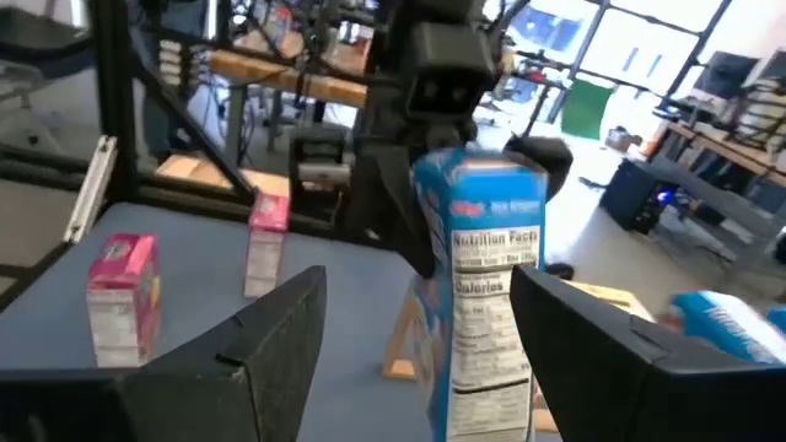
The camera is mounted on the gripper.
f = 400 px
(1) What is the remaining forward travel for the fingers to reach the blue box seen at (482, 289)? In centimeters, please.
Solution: 4.4 centimeters
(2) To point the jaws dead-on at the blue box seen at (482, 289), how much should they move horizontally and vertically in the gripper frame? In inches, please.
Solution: 1.0 inches to the right, 1.1 inches down
